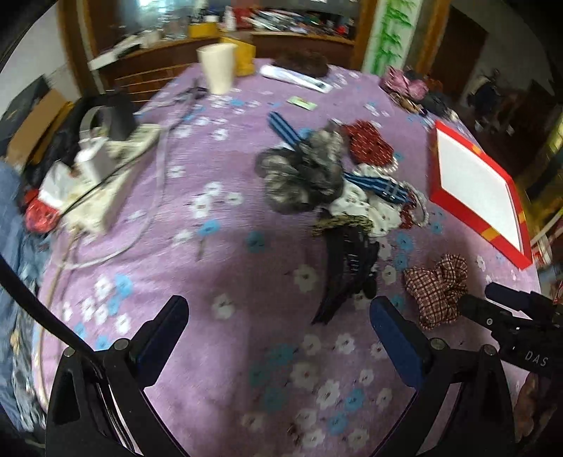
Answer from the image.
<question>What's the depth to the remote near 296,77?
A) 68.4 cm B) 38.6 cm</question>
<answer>B</answer>
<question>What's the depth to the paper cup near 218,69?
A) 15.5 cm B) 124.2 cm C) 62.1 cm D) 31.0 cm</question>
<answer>D</answer>
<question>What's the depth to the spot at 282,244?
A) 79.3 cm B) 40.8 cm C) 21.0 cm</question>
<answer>C</answer>
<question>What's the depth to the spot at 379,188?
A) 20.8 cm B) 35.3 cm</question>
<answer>A</answer>
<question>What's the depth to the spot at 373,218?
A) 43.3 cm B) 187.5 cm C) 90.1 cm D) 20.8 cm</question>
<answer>D</answer>
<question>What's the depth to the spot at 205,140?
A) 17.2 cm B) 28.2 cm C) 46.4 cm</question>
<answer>B</answer>
